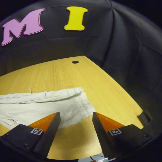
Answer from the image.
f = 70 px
Query: How far does the camera sit from the gathered waist at [81, 101]?
[A] 137 mm
[B] 250 mm
[C] 75 mm
[D] 41 mm
Result: B
Query: How far does the camera sit from point [116, 44]?
[A] 1502 mm
[B] 2478 mm
[C] 910 mm
[D] 552 mm
Result: D
Query: How far does the camera sit from point [19, 102]?
[A] 131 mm
[B] 225 mm
Result: B
